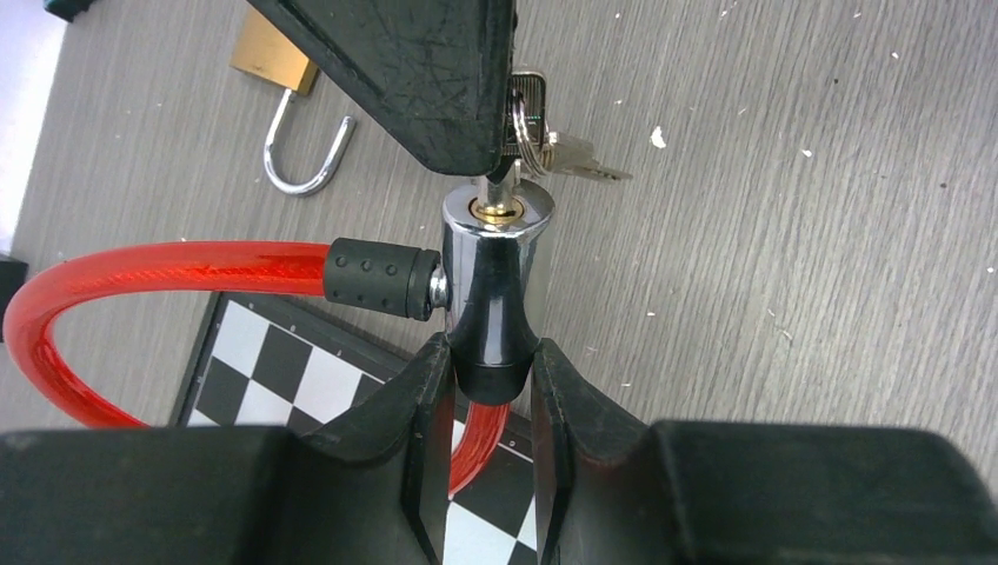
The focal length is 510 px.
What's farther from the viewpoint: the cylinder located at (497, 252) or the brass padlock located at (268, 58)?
brass padlock
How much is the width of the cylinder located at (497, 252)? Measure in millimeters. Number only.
23
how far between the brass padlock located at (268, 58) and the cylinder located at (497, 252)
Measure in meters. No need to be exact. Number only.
0.29
